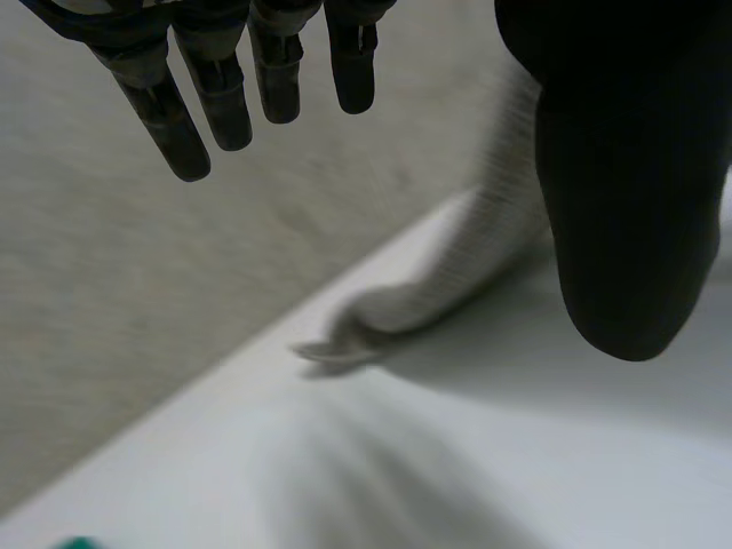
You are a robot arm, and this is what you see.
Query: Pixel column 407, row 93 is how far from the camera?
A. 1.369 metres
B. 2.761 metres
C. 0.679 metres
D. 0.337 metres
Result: C.
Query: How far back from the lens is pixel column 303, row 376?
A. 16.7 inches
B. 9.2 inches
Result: A.
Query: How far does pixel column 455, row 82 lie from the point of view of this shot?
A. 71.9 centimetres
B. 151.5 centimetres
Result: A.
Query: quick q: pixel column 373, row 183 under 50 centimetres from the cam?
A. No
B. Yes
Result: A.
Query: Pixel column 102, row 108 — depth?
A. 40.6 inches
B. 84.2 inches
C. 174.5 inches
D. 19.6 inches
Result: D.
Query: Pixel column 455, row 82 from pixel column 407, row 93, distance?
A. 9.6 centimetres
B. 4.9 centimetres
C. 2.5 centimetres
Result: A.
